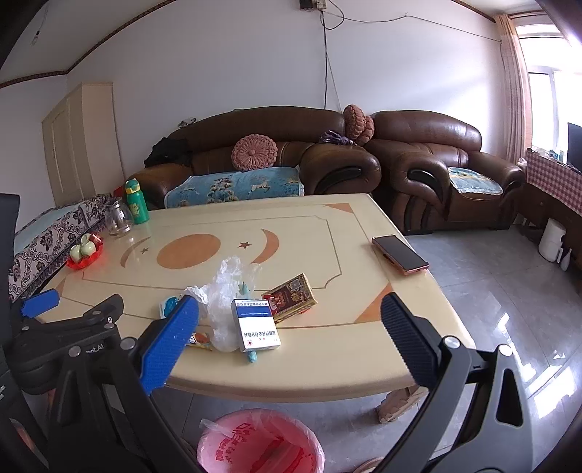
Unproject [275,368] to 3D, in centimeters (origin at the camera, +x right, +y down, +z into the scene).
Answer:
(-2.4, 20.5, 29.6)

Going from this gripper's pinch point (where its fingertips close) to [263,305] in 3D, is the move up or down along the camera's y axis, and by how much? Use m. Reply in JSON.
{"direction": "down", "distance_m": 0.082}

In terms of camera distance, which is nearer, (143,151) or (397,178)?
(397,178)

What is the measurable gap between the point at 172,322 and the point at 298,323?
31.9cm

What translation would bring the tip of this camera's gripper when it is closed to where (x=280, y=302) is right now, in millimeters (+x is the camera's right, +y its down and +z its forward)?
(-19, 81, 243)

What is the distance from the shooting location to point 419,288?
16.18 inches

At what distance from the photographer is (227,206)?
92.0 cm

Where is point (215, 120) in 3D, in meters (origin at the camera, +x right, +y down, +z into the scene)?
(-0.682, -1.016, 1.753)

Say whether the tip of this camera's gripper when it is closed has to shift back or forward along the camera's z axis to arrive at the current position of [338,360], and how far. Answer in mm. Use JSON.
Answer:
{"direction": "forward", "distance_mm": 170}

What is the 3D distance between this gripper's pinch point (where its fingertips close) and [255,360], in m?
0.239

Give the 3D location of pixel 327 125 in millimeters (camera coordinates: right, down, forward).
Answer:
(292, -886, 1671)

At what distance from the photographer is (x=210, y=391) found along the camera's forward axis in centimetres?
27.8

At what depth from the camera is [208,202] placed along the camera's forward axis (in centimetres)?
133.7

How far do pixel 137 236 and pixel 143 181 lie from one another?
879 millimetres

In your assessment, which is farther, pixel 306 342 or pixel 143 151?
pixel 143 151

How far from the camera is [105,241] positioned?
0.723 m

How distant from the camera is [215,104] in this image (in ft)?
6.064

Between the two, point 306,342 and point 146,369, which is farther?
point 306,342

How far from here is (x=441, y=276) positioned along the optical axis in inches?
41.24

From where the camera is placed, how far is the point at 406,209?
1371 millimetres

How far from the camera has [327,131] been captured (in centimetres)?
152.3

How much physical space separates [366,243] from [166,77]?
2.548 meters

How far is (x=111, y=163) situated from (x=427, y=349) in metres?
3.111

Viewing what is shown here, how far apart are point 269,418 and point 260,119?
1921 mm

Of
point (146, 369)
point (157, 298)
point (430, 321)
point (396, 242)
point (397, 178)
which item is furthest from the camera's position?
point (397, 178)

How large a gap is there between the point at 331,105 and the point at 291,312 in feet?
6.622

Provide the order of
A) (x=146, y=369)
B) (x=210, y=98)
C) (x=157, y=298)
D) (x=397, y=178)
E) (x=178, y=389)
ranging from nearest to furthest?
(x=146, y=369) → (x=178, y=389) → (x=157, y=298) → (x=397, y=178) → (x=210, y=98)
